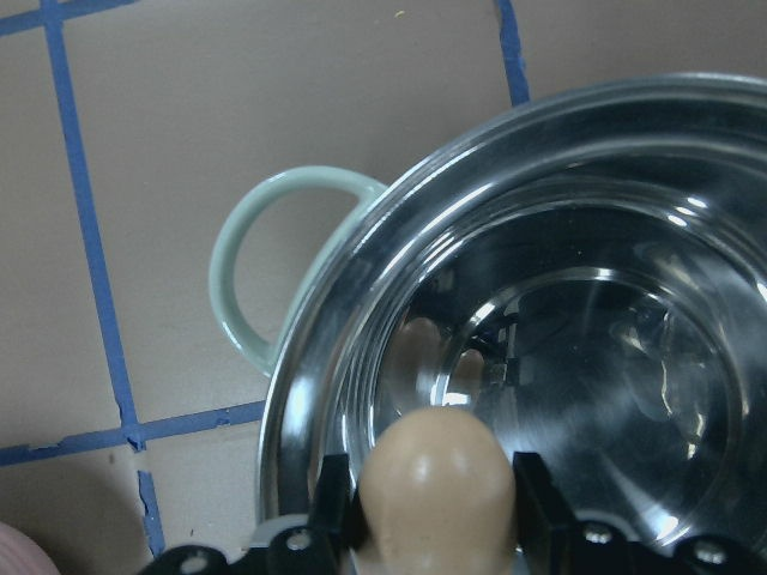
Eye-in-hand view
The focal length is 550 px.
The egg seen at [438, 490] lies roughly 2.7 cm from the fingertips.
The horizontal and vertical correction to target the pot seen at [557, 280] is 6.0 cm right and 5.3 cm up.
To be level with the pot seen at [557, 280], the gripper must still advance 8.1 cm.
